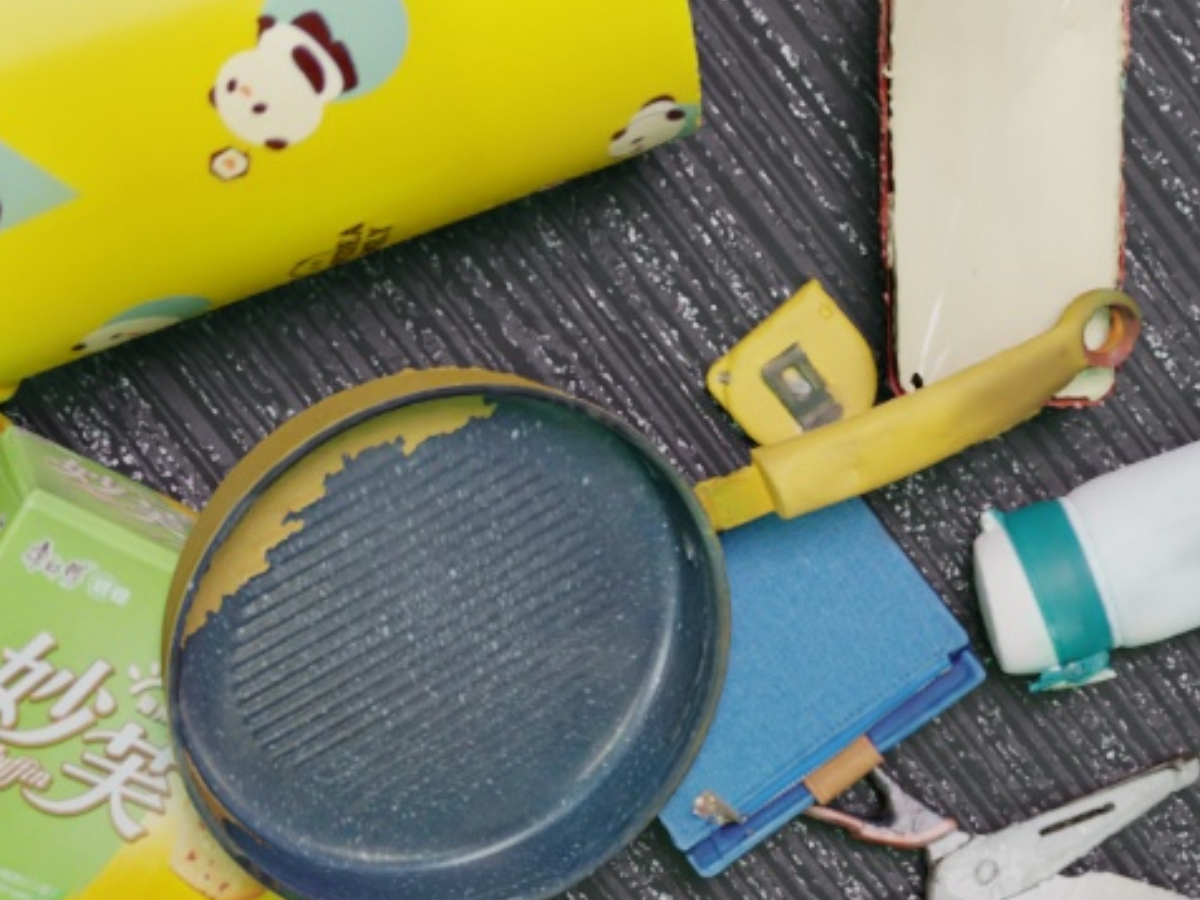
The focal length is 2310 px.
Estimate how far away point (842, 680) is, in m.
0.84
